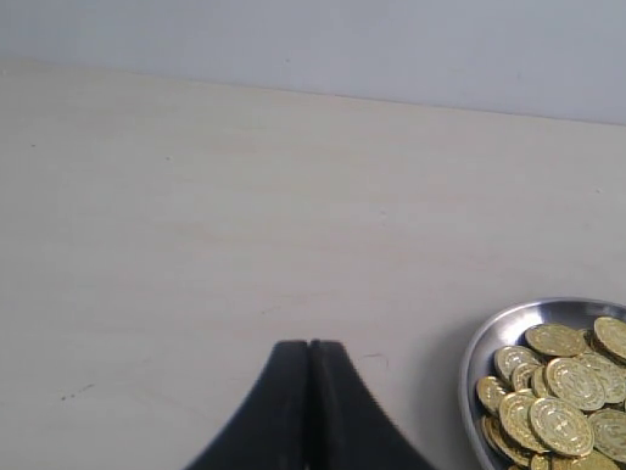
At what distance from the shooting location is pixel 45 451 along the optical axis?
11.03 inches

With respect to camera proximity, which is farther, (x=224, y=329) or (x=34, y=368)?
(x=224, y=329)

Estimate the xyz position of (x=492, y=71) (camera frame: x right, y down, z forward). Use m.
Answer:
(0.187, -0.171, 0.626)

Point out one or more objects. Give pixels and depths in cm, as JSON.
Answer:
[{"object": "plate", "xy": [484, 347], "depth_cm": 35.2}]

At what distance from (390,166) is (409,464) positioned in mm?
472

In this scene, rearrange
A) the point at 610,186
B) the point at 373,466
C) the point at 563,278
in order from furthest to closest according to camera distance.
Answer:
1. the point at 610,186
2. the point at 563,278
3. the point at 373,466

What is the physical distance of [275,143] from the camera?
1.795 feet

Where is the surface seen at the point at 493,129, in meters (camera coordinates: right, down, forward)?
(0.187, -0.109, 0.620)

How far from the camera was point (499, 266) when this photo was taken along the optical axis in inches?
17.07

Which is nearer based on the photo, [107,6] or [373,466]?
[373,466]

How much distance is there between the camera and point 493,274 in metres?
0.42

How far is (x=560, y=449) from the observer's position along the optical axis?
299 mm

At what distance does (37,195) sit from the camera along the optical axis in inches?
17.39

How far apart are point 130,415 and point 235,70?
0.43 meters

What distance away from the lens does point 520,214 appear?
1.618 ft

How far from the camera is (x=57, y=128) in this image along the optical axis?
0.53 metres

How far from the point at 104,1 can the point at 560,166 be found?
0.47 m

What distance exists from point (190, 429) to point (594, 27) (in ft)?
1.77
